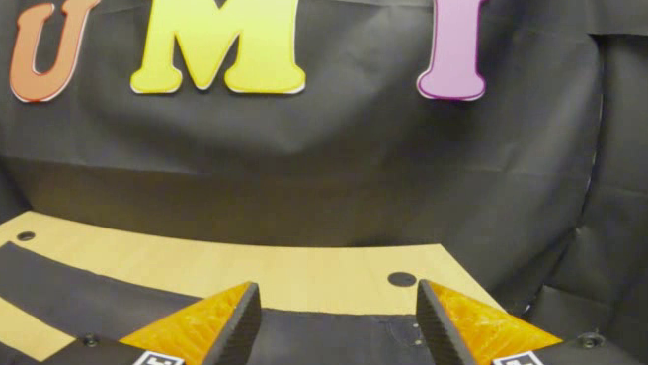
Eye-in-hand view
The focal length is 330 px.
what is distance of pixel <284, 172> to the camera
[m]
0.580 metres.
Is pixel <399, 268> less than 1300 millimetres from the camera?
Yes.
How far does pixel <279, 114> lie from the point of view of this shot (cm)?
54.0 centimetres.
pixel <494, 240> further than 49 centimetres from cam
Yes.
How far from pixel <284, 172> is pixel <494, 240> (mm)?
505 millimetres.
